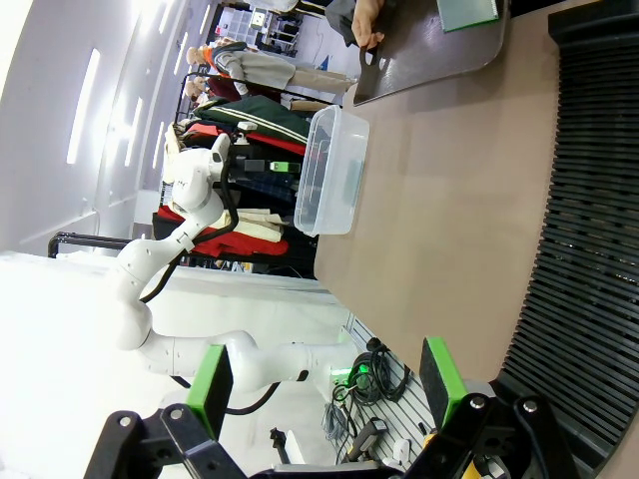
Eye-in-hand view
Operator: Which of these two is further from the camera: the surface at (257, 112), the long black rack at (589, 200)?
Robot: the surface at (257, 112)
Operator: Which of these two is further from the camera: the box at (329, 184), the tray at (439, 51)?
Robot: the box
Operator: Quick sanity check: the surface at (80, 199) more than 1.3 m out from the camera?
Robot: yes
